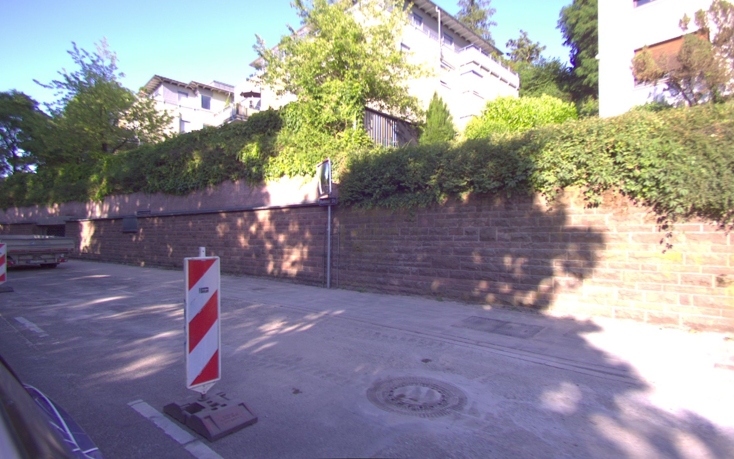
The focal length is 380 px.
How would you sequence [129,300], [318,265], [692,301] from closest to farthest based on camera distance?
1. [692,301]
2. [129,300]
3. [318,265]

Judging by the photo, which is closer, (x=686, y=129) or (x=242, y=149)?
(x=686, y=129)

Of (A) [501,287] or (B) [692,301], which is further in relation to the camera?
(A) [501,287]

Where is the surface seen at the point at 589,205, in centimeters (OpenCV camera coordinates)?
(394, -38, 659)

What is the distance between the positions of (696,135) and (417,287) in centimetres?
550

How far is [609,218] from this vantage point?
6389mm

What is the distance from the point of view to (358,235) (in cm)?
997

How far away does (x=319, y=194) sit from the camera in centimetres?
1063

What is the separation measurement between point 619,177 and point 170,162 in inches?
686

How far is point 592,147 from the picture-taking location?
676cm

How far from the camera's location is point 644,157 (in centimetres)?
601

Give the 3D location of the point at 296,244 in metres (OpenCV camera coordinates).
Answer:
(-1.96, 0.49, 11.49)

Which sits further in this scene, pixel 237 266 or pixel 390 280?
pixel 237 266

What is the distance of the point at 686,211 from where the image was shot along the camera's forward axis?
18.9ft

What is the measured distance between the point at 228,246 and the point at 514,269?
10088 mm

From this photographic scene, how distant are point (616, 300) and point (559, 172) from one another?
2.29 m

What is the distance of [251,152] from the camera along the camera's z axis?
13.9 m

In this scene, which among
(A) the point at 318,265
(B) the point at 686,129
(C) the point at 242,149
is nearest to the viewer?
(B) the point at 686,129

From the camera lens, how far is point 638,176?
20.1 ft

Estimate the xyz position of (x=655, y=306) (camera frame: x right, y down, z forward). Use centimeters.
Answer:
(451, 116, 584)

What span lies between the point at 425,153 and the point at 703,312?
568cm

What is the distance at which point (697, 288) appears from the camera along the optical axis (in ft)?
18.3

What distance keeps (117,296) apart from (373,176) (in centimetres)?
696
